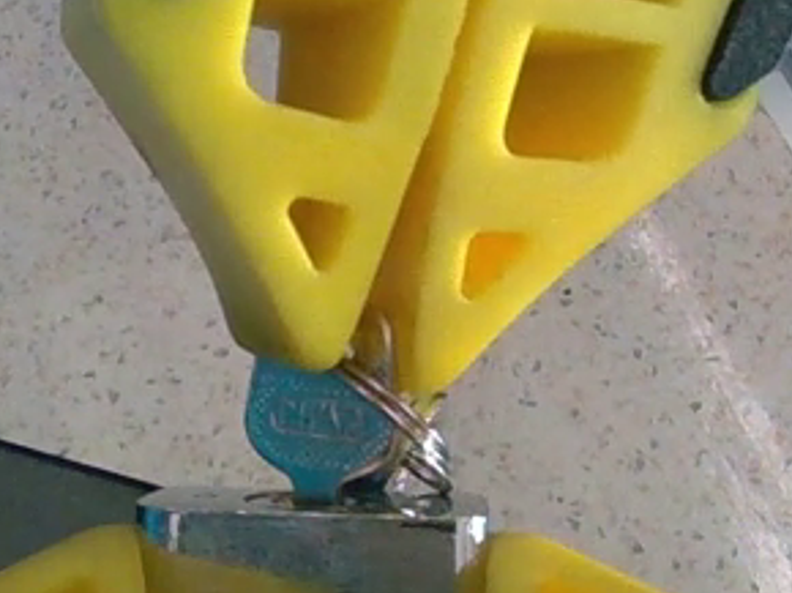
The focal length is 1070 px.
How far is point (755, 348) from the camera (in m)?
0.313
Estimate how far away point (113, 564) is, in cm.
8.3
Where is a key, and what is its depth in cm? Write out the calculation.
Position in the image: (315, 427)
Edges: (259, 358), (356, 476)
Size in the image = sqrt((356 - 259)^2 + (476 - 358)^2) = 153 px
Physical size: about 1.3 cm
Distance = focal length * physical size / size in the image = 1070 * 1.3 / 153 = 9.1 cm
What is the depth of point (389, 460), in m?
0.090
